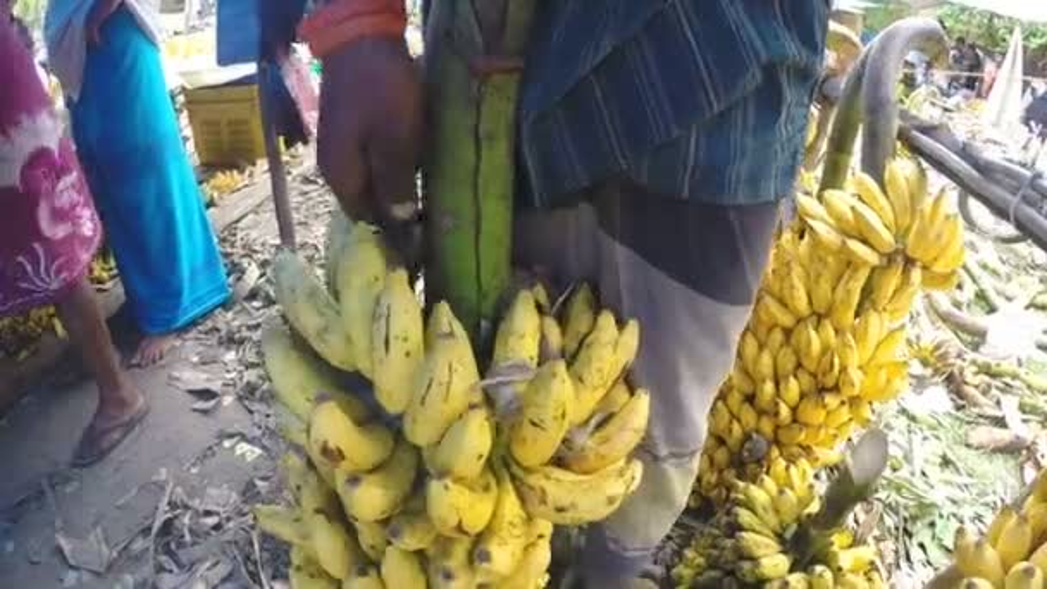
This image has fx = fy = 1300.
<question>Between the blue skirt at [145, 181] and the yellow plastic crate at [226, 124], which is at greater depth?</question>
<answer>yellow plastic crate</answer>
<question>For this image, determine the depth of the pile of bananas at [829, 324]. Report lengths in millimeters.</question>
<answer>2461</answer>
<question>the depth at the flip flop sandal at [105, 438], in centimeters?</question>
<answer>319.5</answer>
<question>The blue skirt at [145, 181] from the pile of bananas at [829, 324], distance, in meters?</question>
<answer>1.923</answer>
